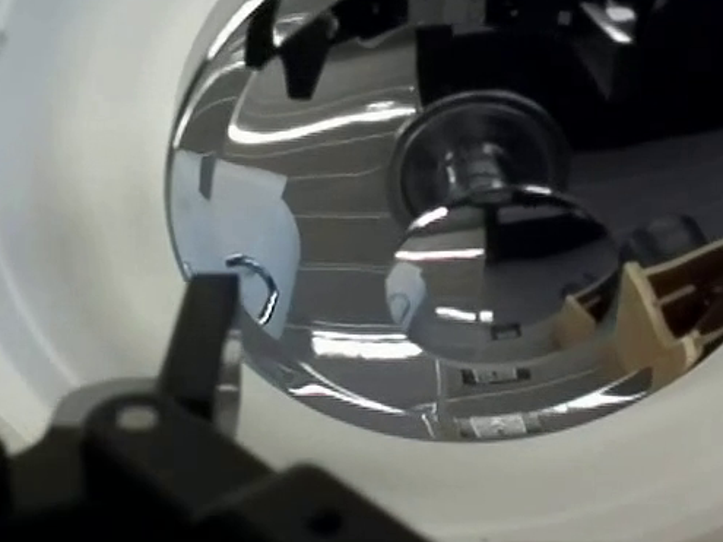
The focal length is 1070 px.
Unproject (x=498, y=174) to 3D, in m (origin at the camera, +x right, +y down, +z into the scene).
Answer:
(0.027, -0.019, 0.212)

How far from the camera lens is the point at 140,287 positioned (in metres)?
0.240

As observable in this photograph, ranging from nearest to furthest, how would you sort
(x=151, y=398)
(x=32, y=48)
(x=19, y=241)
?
1. (x=151, y=398)
2. (x=32, y=48)
3. (x=19, y=241)

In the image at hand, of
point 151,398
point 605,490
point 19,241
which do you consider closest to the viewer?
point 151,398

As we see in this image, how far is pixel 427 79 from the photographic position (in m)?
0.203

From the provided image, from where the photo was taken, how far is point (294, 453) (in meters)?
0.268

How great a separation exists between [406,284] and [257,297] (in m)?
0.032

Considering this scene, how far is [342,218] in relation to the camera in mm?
220

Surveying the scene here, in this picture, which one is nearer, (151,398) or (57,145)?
(151,398)

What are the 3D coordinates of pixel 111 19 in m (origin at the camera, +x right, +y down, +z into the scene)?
(-0.048, -0.049, 0.202)

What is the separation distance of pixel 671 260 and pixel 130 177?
0.374 ft

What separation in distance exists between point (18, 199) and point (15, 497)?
0.392 ft

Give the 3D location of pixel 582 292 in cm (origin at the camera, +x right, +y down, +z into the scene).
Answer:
(4.6, 0.4, 22.8)

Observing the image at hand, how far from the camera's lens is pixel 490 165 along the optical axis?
0.693 feet

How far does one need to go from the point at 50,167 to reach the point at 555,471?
14.3 centimetres

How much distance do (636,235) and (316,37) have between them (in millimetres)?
77

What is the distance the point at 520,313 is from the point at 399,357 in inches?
1.12

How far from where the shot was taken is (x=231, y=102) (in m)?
0.207

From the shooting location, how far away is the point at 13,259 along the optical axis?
224mm

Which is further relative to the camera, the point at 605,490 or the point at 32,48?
the point at 605,490

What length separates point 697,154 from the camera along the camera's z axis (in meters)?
0.210

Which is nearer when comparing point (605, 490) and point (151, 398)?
point (151, 398)

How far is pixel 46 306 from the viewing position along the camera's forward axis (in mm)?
233
